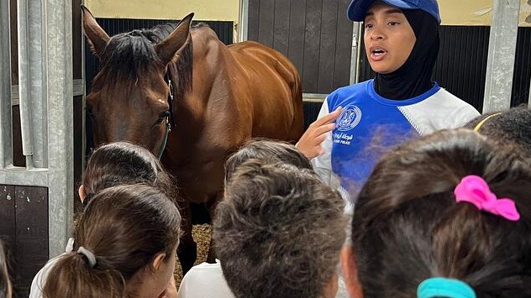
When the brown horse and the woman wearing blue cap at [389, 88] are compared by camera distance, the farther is the brown horse.
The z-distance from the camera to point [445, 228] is 1.01 metres.
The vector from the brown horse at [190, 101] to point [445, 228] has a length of 2.02 metres.
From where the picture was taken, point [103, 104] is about 2.41 metres away.
